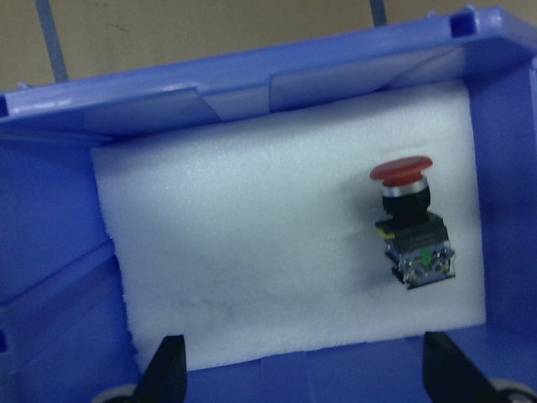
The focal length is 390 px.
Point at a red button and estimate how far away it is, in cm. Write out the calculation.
Position in the image: (398, 172)
Edge pixels: (371, 178), (429, 166)
Size in the image = √((429 − 371)² + (178 − 166)²) = 59 px
Real size ≈ 3.5 cm
Depth = focal length × real size / size in the image = 390 × 3.5 / 59 = 23.1 cm
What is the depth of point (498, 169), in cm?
25.8
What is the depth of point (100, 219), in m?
0.264
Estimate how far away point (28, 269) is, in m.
0.183
